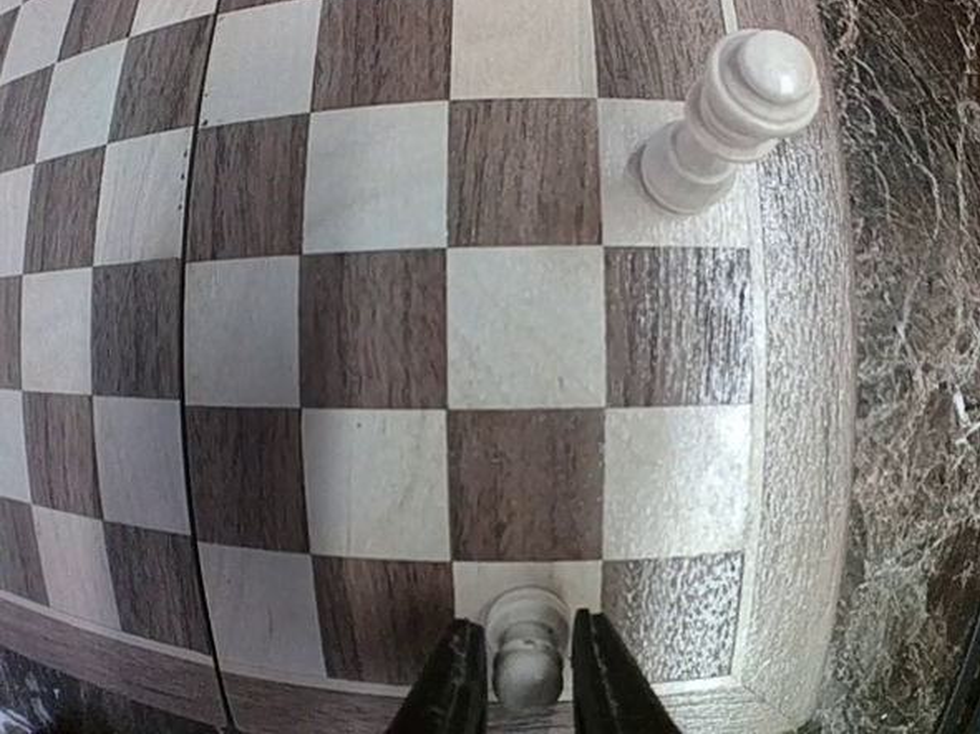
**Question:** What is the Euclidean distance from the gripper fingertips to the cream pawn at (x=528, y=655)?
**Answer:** 1.1cm.

